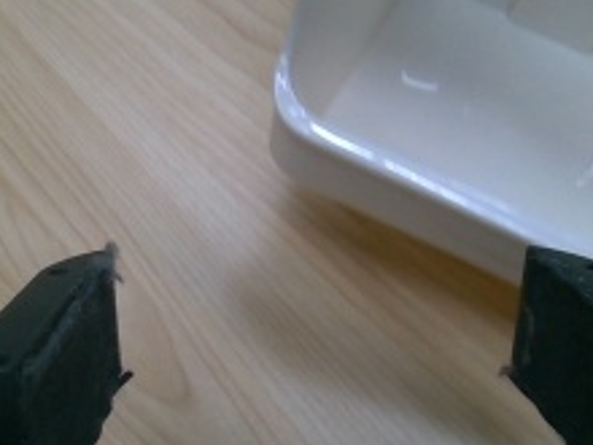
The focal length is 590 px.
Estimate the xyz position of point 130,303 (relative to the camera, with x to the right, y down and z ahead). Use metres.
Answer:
(-0.047, 0.023, 0.163)

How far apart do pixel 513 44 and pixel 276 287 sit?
15.4cm

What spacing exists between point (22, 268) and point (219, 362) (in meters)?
0.063

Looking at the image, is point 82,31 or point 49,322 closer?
point 49,322

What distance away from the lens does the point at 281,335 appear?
16.6 cm

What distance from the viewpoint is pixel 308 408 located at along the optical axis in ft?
0.511

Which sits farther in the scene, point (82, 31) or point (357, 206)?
point (82, 31)

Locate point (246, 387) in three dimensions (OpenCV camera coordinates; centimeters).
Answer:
(-1.4, 4.4, 15.6)

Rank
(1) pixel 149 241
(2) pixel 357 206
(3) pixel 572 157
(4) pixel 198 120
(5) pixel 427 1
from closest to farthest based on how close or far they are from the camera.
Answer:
(2) pixel 357 206 → (1) pixel 149 241 → (4) pixel 198 120 → (3) pixel 572 157 → (5) pixel 427 1

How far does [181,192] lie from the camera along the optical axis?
187 millimetres

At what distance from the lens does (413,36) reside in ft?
0.804

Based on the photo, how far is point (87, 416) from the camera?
8.0 cm

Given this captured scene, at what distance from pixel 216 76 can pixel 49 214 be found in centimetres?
8.2

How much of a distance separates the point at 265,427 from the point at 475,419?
2.32 inches

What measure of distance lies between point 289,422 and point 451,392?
0.047m

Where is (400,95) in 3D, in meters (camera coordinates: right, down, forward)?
(0.039, -0.048, 0.228)

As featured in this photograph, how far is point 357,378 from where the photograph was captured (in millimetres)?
163

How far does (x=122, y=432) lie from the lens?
143 millimetres

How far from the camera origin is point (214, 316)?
0.542ft

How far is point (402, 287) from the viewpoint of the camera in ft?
0.598

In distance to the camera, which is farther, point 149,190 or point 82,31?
point 82,31

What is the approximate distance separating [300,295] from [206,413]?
0.045 meters

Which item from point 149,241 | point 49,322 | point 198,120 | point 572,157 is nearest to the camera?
point 49,322
